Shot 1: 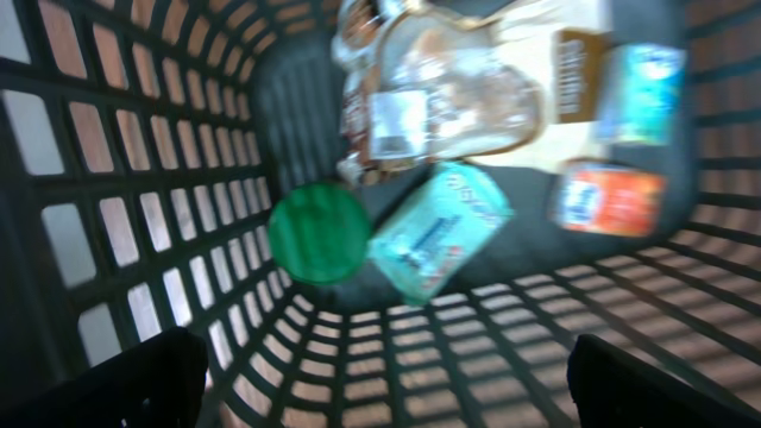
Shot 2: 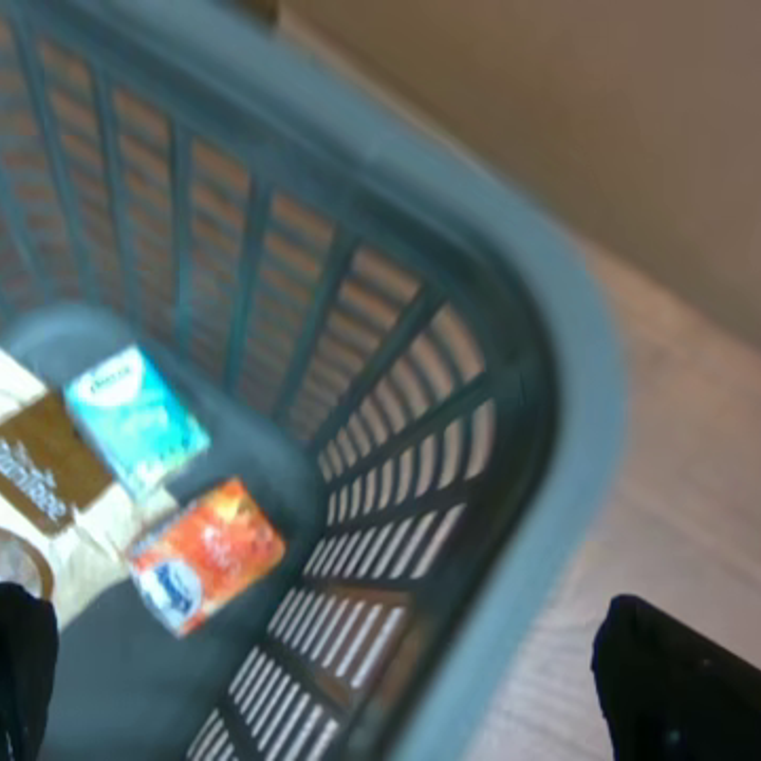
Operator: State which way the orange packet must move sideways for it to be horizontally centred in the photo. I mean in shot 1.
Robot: left
